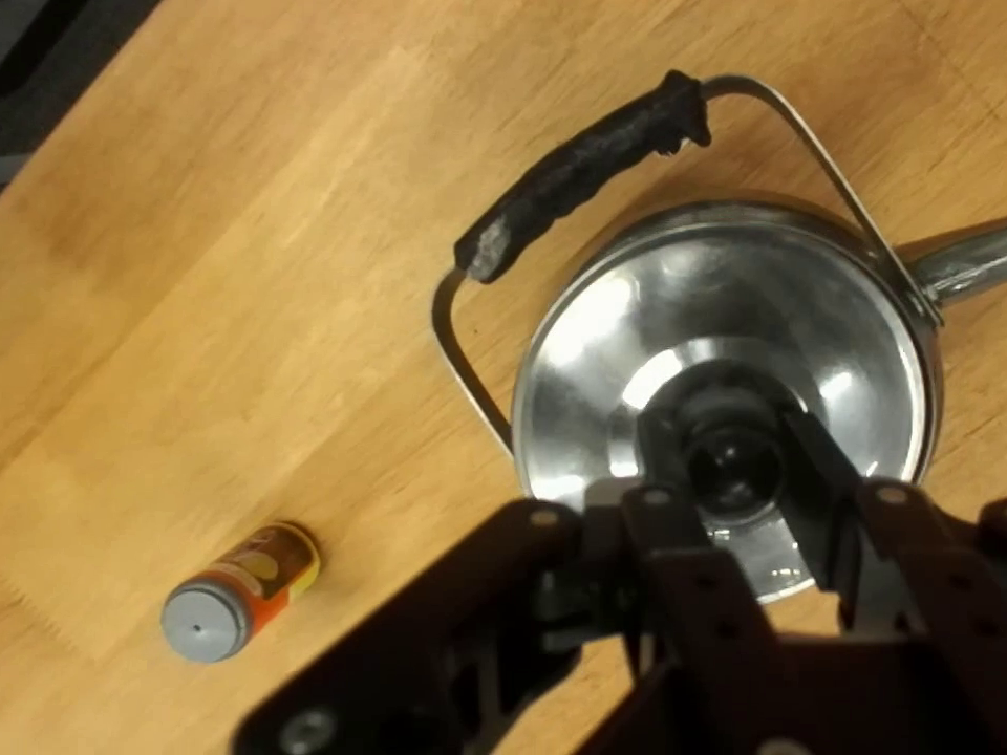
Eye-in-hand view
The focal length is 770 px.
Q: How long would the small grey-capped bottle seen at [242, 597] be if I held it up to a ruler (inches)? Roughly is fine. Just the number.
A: 2
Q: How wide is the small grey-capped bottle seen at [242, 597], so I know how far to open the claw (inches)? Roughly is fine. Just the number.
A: 1
